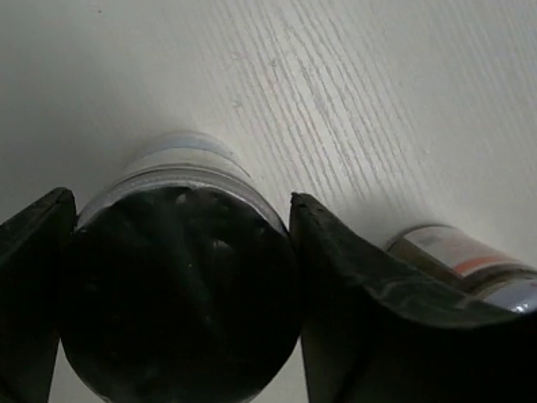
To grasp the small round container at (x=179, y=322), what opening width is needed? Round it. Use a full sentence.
The width across the small round container at (x=179, y=322) works out to 6 centimetres.
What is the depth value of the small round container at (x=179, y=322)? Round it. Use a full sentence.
The depth of the small round container at (x=179, y=322) is 11 centimetres.
